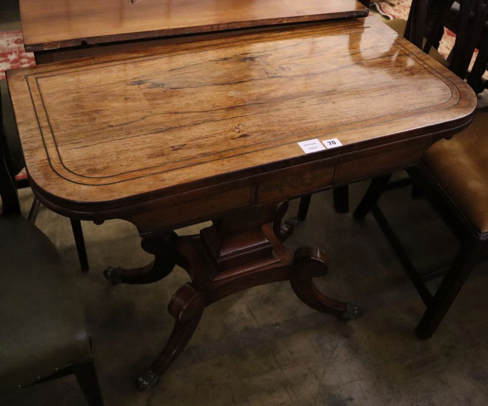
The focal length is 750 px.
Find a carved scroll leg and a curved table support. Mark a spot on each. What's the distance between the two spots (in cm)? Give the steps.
Carved scroll leg: pixel (179, 334), depth ≈ 183.7 cm
Curved table support: pixel (152, 268), depth ≈ 194.5 cm
Offset across the image ≈ 17.1 cm
Depth offset = 194.5 - 183.7 = 10.8 cm
Total distance = sqrt(offset across the image^2 + depth offset^2) = sqrt(17.1^2 + 10.8^2) = 20.2 cm
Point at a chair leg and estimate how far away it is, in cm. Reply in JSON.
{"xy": [80, 243], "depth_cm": 201.4}
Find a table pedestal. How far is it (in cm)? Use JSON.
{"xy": [227, 272], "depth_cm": 185.4}
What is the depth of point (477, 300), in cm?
212.3
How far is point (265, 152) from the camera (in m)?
1.474
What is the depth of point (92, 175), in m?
1.409
